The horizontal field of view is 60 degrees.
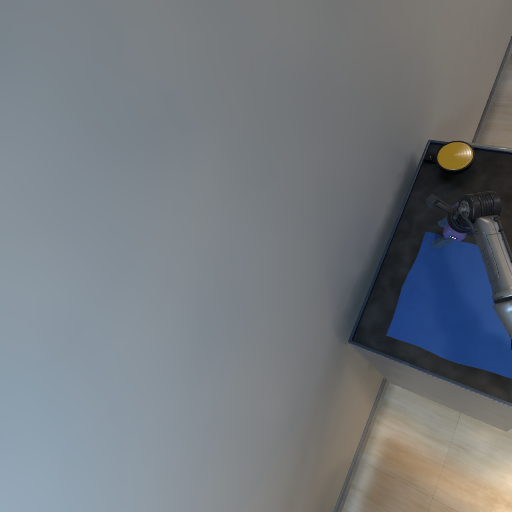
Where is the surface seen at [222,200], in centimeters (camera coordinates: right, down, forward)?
(-4.9, -8.2, 65.1)

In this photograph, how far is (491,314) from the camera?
111.8 cm

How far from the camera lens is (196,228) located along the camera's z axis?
0.619 metres

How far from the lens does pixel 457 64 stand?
5.188 feet

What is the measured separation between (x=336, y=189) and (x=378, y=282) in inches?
15.83

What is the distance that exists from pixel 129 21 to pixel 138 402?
474 mm

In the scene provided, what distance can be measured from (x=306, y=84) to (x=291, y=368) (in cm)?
63.3

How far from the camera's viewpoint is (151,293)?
0.578m

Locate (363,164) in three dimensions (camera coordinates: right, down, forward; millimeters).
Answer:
(264, -225, 1082)

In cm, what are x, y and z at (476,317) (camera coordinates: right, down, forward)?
(56.5, 15.8, 112.9)

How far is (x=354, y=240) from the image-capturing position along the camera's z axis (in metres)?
1.175

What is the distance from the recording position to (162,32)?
18.96 inches

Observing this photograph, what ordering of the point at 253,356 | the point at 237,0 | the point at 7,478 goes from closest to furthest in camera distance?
the point at 7,478
the point at 237,0
the point at 253,356

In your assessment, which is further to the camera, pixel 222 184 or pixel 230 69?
pixel 222 184

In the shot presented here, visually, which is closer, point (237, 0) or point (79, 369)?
point (79, 369)

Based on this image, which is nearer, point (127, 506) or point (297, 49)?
point (127, 506)

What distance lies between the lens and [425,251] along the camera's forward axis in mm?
1246

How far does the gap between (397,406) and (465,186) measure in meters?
1.149

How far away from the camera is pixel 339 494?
1872 mm

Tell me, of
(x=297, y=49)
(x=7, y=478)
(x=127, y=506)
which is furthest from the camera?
(x=297, y=49)

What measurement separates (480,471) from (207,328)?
1.654 m

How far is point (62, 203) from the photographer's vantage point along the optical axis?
437 millimetres

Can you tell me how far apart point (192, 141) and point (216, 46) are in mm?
122
